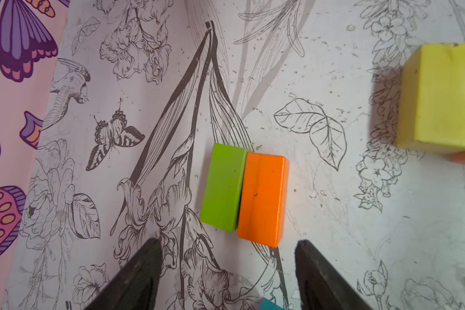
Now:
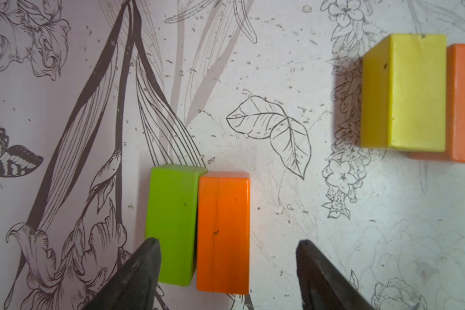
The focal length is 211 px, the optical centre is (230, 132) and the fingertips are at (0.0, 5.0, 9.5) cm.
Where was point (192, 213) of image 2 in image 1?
[239, 179]
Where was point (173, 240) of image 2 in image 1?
[223, 196]
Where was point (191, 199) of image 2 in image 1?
[239, 169]
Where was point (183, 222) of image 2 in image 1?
[232, 184]
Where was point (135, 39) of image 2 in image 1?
[212, 56]
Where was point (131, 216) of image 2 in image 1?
[196, 183]
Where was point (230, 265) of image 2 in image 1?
[264, 223]
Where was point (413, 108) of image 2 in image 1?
[442, 108]
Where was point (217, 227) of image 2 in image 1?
[256, 191]
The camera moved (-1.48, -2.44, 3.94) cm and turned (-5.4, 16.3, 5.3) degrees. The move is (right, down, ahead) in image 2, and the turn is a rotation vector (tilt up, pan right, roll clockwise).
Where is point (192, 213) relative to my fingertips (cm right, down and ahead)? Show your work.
In image 1: (239, 179)
Lens distortion: small
Without the rotation = (239, 179) rotated by (5.4, -16.3, -5.3) degrees = (182, 161)
Shift in y = 161 - 213 = -52 px
Pixels from centre = 161 - 132 = 29 px
Depth = (focal length × move down - pixels from centre × move ahead) / shift = (211 × (-2.44) - 29 × 3.94) / (-52) = (-514.84 - 114.26) / (-52) = -629.1 / (-52) = 12.1 cm
Right of the camera ≈ -2.2 cm
Down from the camera ≈ 4.4 cm
Offset = (right, down, depth) - fingertips = (-2.2, 4.4, 12.1) - (0.0, 5.0, 9.5) = (-2.2, -0.6, 2.6) cm
Between the fingers? no
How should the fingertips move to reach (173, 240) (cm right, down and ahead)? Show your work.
In image 1: (223, 196)
Lens distortion: small
Without the rotation = (223, 196) rotated by (5.4, -16.3, -5.3) degrees = (167, 180)
Shift in y = 180 - 240 = -60 px
Pixels from centre = 180 - 132 = 48 px
Depth = (focal length × move down - pixels from centre × move ahead) / shift = (211 × (-2.44) - 48 × 3.94) / (-60) = (-514.84 - 189.12) / (-60) = -703.96 / (-60) = 11.7 cm
Right of the camera ≈ -3.1 cm
Down from the camera ≈ 5.6 cm
Offset = (right, down, depth) - fingertips = (-3.1, 5.6, 11.7) - (0.0, 5.0, 9.5) = (-3.1, 0.6, 2.2) cm
Between the fingers? no
